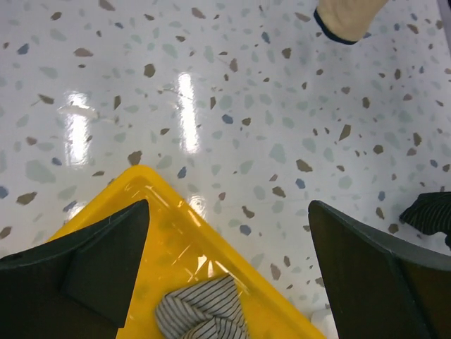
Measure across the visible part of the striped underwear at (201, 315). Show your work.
Physical size ≈ 9.3 cm
Opposite edges: (158, 326), (240, 306)
Size in the image = √((240 − 158)² + (326 − 306)²) = 84 px
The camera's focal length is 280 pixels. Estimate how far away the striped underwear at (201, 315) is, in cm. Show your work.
Depth = focal length × physical size ÷ size in the image = 280 × 9.3 ÷ 84 = 31.0 cm
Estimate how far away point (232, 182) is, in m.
0.356
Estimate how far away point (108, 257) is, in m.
0.099
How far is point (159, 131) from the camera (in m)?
0.343
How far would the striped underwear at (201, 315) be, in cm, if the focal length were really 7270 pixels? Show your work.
Depth = focal length × physical size ÷ size in the image = 7270 × 9.3 ÷ 84 = 804.9 cm
